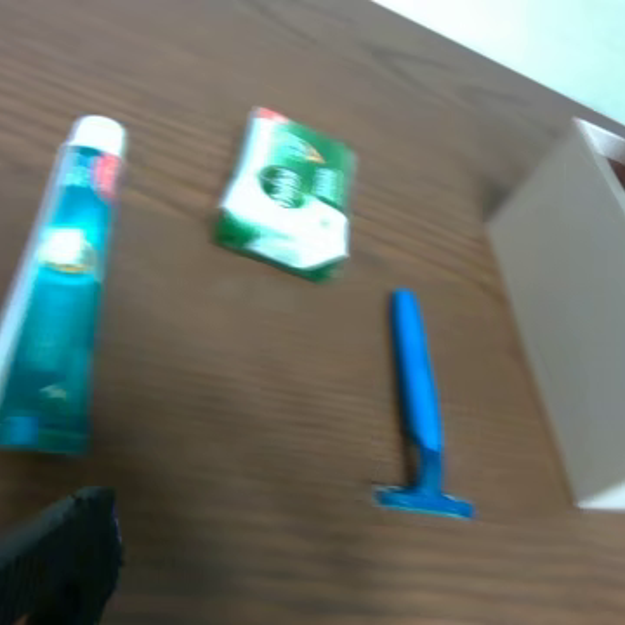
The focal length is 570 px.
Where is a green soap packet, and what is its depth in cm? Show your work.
Location: (285, 202)
Edge pixels: (233, 175), (348, 214)
Size in the image = √((348 - 233)² + (214 - 175)²) = 121 px
Real size ≈ 5.6 cm
Distance from the camera = focal length × real size / size in the image = 570 × 5.6 / 121 = 26.4 cm
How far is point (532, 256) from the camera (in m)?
0.329
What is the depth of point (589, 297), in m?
0.283
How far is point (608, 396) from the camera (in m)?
0.261
